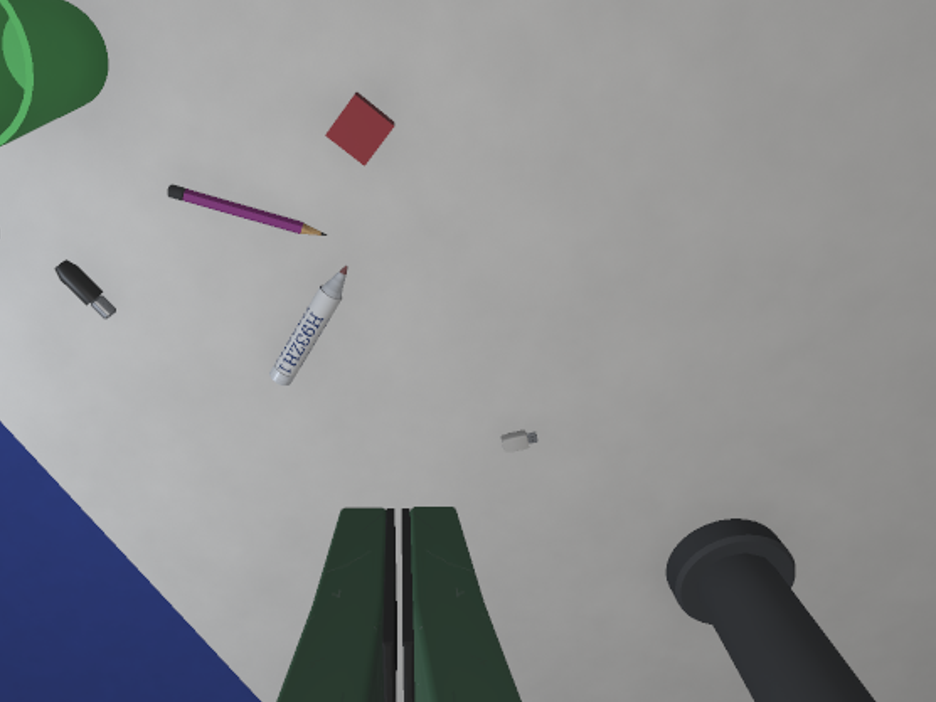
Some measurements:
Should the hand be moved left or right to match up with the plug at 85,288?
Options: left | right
left
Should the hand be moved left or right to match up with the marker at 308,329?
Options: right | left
left
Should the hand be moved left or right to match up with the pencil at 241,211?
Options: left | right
left
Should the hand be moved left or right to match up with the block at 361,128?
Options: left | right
left
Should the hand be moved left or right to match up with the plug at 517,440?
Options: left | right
right
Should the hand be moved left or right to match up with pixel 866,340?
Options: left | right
right
